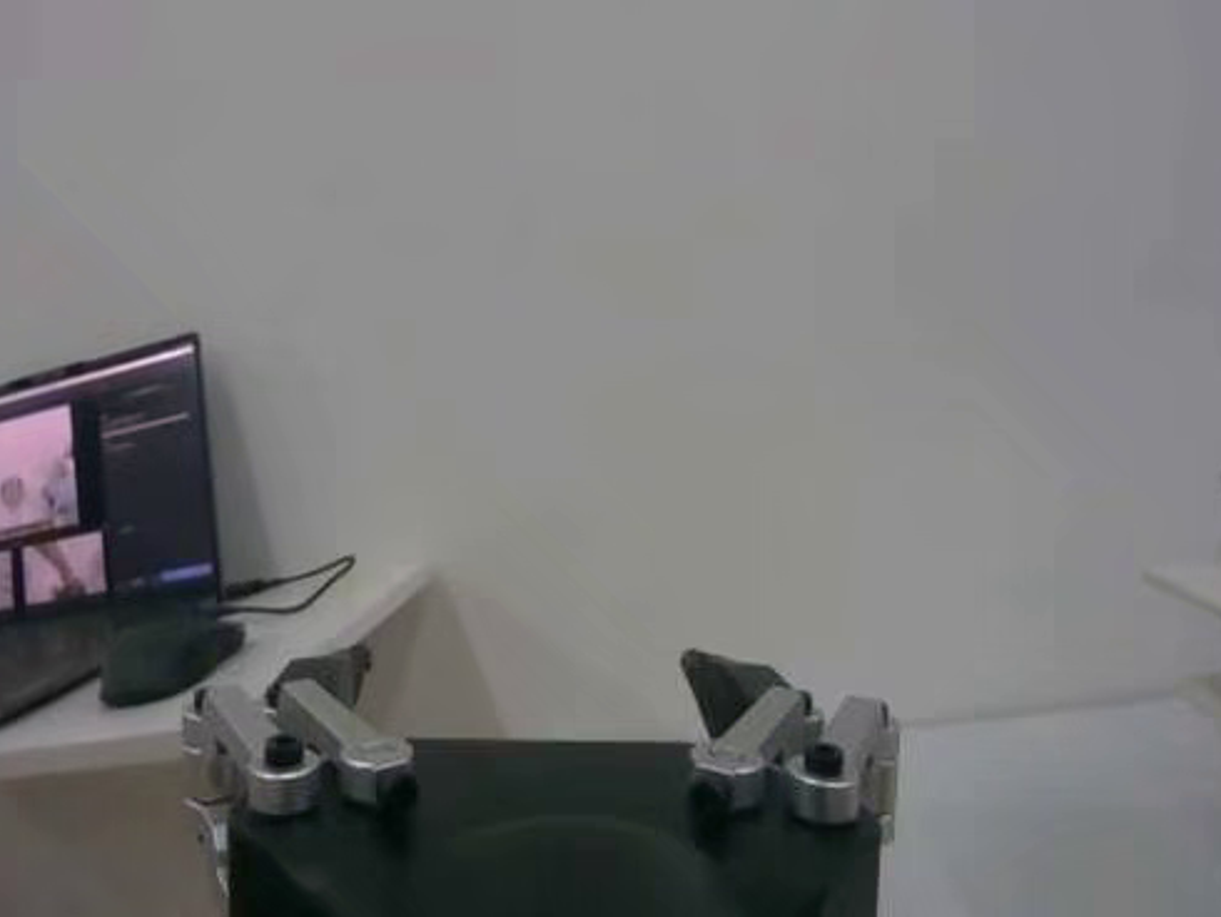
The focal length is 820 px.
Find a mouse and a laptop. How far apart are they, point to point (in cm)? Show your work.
Mouse: at (165, 654), depth ≈ 48.8 cm
Laptop: at (66, 536), depth ≈ 76.9 cm
Offset in the image plane ≈ 21.4 cm
Depth offset = 76.9 − 48.8 = 28.1 cm
Distance = √(offset in the image plane² + depth offset²) = √(21.4² + 28.1²) = 35.3 cm
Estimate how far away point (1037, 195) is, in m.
0.61
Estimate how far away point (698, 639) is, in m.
0.70
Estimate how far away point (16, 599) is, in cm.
77.7
